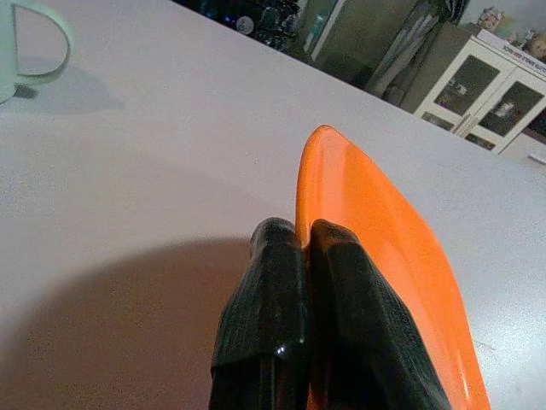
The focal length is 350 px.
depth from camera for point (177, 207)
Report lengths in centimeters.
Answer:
22.3 centimeters.
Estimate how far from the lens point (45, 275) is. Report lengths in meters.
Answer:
0.155 meters.
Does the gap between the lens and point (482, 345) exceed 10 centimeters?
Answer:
Yes.
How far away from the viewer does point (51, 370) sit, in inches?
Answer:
5.1 inches.
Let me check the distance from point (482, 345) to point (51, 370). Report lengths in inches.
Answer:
10.4 inches.
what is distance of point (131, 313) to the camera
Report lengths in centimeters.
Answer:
16.0 centimeters.
